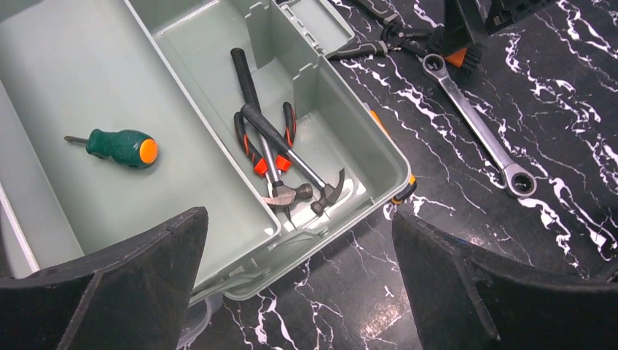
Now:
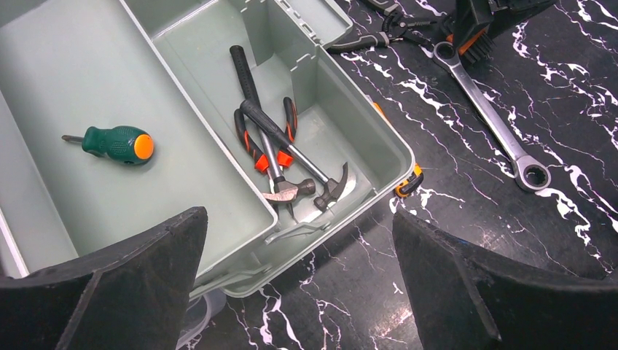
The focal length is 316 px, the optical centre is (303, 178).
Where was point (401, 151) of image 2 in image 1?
[396, 160]
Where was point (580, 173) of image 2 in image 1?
[563, 185]
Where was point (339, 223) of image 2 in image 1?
[337, 230]
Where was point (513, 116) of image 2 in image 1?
[503, 128]
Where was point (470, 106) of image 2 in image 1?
[461, 118]
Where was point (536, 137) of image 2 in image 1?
[524, 150]
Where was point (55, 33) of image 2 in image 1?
[57, 31]
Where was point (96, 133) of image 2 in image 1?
[101, 136]
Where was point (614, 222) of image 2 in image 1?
[592, 232]
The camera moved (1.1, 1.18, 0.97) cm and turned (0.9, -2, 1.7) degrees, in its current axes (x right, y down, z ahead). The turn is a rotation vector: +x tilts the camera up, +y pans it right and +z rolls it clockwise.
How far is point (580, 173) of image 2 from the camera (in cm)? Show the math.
Match in image 1: (563, 185)
Lens distortion: small
Corrected for the turn = (563, 185) rotated by (-0.9, 2, -1.7) degrees = (582, 182)
Parallax in y = 182 - 173 = 9 px, too small to triangulate
Depth ≈ 38.2 cm
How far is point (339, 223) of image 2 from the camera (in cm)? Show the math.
Match in image 1: (337, 230)
Lens distortion: small
Corrected for the turn = (337, 230) rotated by (-0.9, 2, -1.7) degrees = (350, 234)
Parallax in x = 350 - 339 = 11 px
Pixels from centre = 350 - 303 = 47 px
Depth = (focal length · move right - pixels from centre · move ahead) / parallax = (316 · 1.1 - 47 · 0.97) / 11 = (347.6 - 45.59) / 11 = 302.01 / 11 = 27.5 cm
